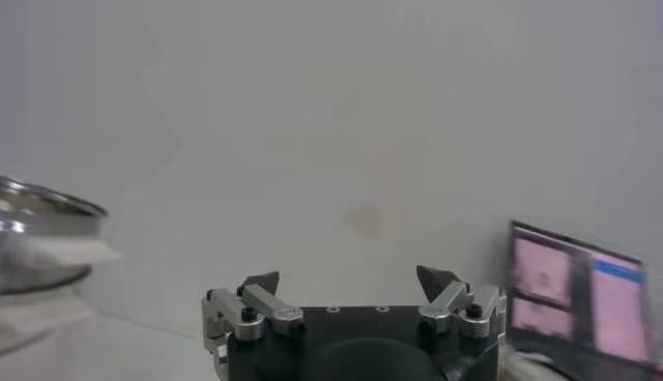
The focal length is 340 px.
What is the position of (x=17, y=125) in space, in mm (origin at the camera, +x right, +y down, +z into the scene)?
(-608, -136, 649)

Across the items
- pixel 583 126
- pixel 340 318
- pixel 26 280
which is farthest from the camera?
pixel 583 126

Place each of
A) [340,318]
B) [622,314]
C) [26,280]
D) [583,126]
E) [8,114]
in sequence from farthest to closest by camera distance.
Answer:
[583,126] → [622,314] → [8,114] → [26,280] → [340,318]

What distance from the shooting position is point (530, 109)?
84.3cm

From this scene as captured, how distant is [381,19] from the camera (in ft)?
2.561

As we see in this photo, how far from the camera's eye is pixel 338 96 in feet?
2.504

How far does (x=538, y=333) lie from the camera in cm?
69.5

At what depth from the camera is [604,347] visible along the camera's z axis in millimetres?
723

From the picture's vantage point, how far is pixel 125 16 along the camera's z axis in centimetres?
69.2

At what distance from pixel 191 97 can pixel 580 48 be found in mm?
962

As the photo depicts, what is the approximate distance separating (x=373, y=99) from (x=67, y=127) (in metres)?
0.629

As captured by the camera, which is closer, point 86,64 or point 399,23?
point 86,64

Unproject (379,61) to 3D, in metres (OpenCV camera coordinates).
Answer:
(0.104, -0.309, 0.779)

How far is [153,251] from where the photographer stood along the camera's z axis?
0.680 m

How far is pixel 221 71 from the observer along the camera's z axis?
2.358 feet

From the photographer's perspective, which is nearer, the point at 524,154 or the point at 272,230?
the point at 272,230

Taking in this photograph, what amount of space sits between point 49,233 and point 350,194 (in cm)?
53.8

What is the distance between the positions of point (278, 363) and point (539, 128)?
92.5cm

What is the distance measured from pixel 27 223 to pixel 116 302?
1.415 feet

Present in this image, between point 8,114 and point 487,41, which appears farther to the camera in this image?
point 487,41

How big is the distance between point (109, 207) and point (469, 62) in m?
0.858

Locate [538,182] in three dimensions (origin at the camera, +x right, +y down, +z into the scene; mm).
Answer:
(505, -35, 839)

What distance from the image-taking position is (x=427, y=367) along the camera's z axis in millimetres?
122
